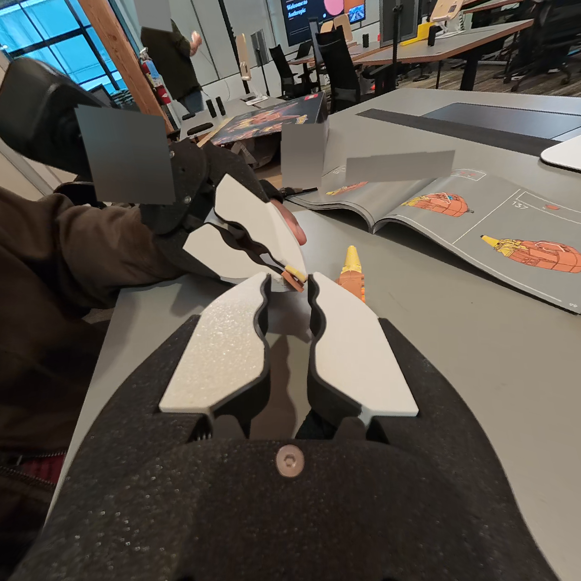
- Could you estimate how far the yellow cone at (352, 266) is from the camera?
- 205 millimeters
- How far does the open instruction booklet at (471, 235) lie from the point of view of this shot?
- 223 millimeters
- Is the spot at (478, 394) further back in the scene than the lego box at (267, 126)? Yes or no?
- no
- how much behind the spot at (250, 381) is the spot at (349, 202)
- 221 millimeters
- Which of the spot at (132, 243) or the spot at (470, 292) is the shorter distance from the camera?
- the spot at (470, 292)
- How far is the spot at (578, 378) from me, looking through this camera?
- 144 millimeters
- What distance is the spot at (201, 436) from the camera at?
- 62 millimeters
